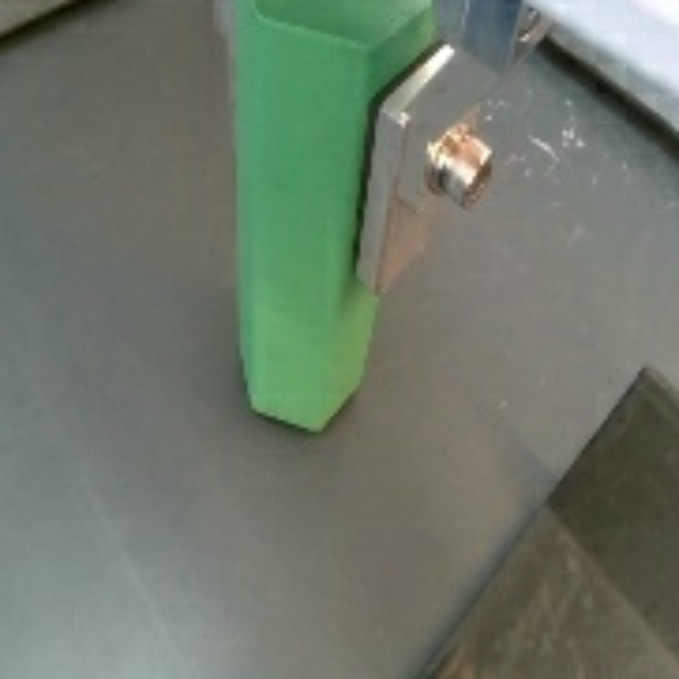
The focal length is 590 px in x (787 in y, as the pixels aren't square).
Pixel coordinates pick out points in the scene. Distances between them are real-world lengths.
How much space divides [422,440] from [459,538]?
25 millimetres

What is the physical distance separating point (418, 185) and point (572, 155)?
0.162 meters

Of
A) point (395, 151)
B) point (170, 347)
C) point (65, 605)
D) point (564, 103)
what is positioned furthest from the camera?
point (564, 103)

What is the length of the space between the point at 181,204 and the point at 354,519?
4.35 inches

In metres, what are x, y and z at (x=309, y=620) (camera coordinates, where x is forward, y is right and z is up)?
(0.162, -0.008, -0.057)

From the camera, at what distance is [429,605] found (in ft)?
0.551

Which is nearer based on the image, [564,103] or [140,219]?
[140,219]

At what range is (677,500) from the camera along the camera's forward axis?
0.536 feet

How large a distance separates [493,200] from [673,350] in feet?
0.247

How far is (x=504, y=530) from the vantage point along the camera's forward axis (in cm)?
18.1

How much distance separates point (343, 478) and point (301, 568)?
0.080 ft

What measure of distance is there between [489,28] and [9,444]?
0.157 metres

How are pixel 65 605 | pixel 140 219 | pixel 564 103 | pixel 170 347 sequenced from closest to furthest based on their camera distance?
pixel 65 605, pixel 170 347, pixel 140 219, pixel 564 103

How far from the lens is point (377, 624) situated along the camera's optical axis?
16.4 cm

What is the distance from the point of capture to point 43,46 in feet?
0.813

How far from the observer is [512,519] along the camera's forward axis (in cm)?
18.3

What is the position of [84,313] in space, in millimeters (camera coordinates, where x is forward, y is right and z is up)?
(193, -87, 7)

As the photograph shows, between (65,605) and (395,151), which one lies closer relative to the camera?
(395,151)

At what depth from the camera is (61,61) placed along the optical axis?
24.5 centimetres

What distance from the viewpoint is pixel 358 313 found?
16.4 centimetres

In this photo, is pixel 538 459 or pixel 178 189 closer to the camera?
pixel 538 459

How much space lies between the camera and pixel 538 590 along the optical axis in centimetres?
16.7

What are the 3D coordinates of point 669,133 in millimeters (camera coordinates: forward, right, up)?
(264, 142, 67)
